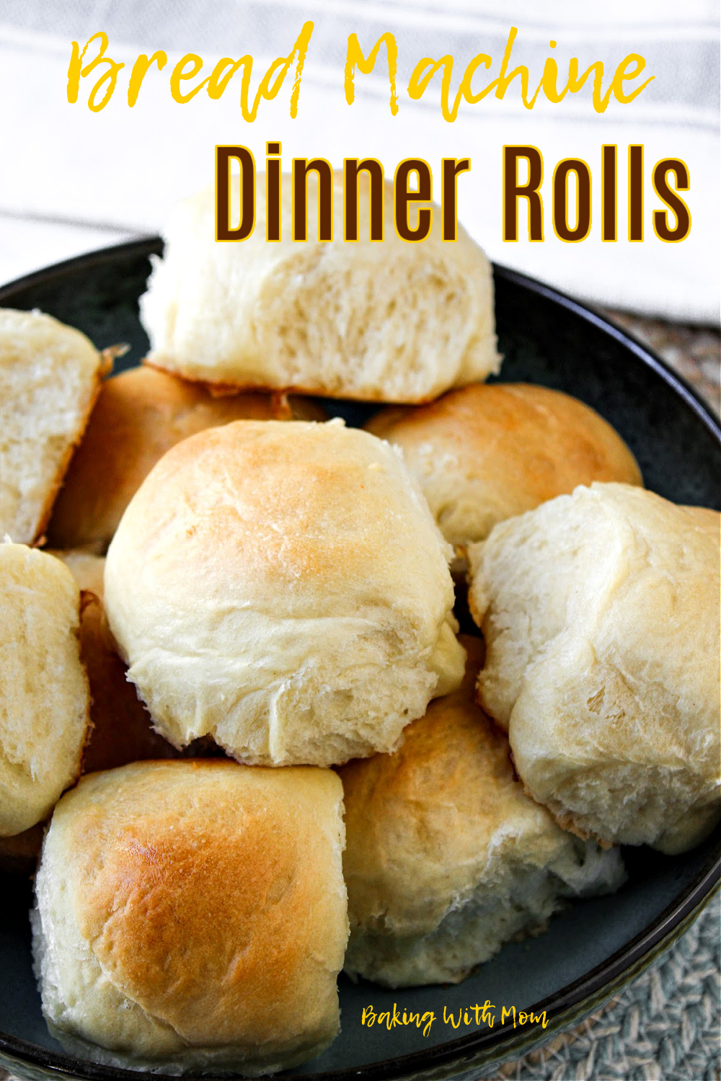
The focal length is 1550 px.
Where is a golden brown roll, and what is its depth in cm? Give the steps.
Pixel: (283, 592)
Edges: (151, 476), (419, 713)
Apparent span = sqrt((419 - 151)^2 + (713 - 476)^2) = 358 px
Real span ≈ 6.7 cm
Distance from the camera = focal length * real span / apparent span = 1550 * 6.7 / 358 = 29.0 cm
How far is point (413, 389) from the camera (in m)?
0.351
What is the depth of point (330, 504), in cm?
29.1
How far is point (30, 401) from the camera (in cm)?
34.2
